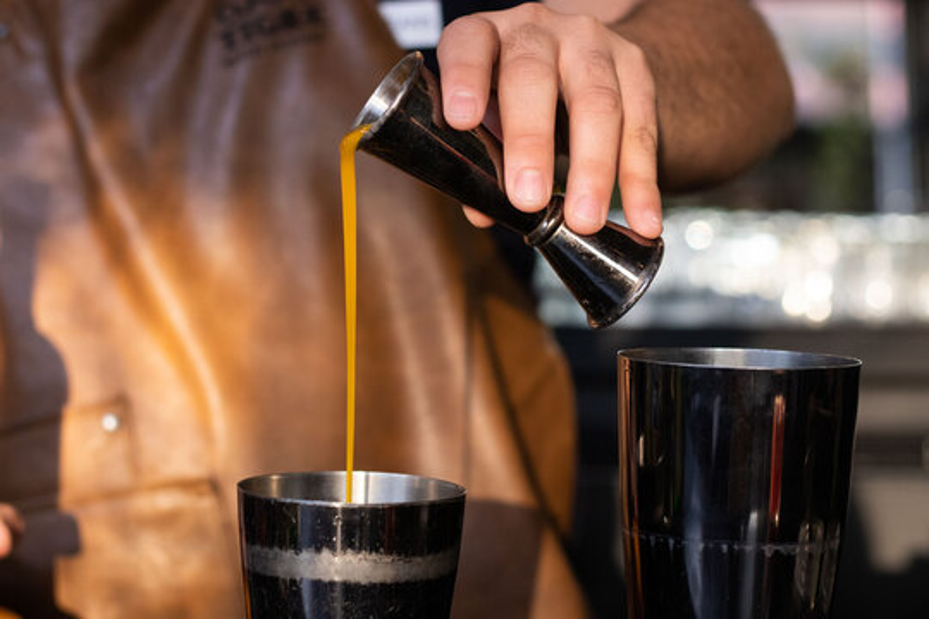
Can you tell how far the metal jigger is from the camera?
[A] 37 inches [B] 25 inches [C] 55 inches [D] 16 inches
[B]

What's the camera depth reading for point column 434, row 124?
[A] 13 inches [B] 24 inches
[B]

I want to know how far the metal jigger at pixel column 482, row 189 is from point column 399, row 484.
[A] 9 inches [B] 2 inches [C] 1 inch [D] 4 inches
[D]

